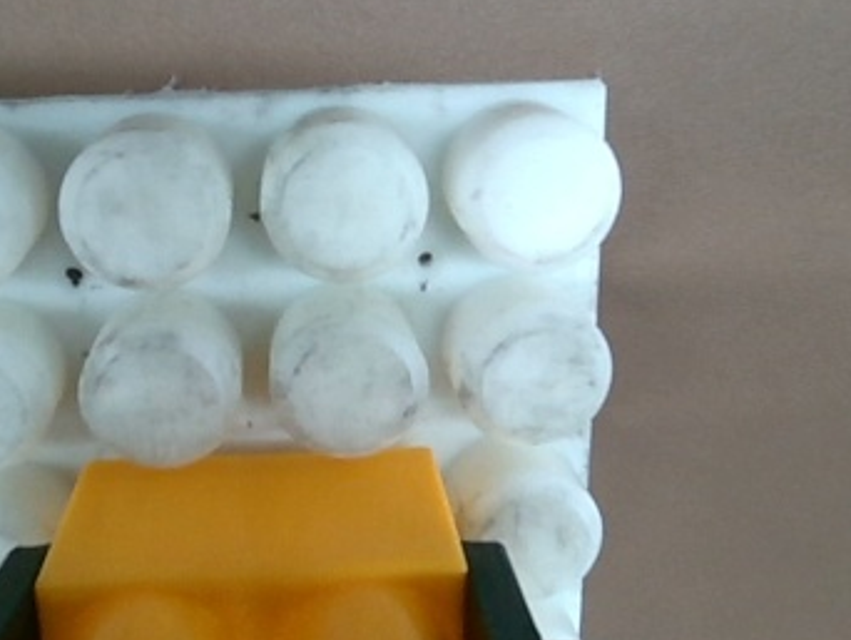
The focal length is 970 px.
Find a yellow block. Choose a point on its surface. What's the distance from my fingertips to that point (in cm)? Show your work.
Where the fingertips would meet: at (260, 584), depth ≈ 16.4 cm
Yellow block: at (257, 596), depth ≈ 13.9 cm
Forward = object depth - fingertip depth = 13.9 - 16.4 = -2.5 cm
Right of the fingertips ≈ 0.1 cm
Down from the fingertips ≈ -0.8 cm
Straight-line distance = sqrt(forward^2 + right^2 + down^2) = sqrt((-2.5)^2 + 0.1^2 + (-0.8)^2) = 2.6 cm
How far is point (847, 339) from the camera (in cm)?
19.0
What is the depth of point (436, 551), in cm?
14.4
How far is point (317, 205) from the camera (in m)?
0.15
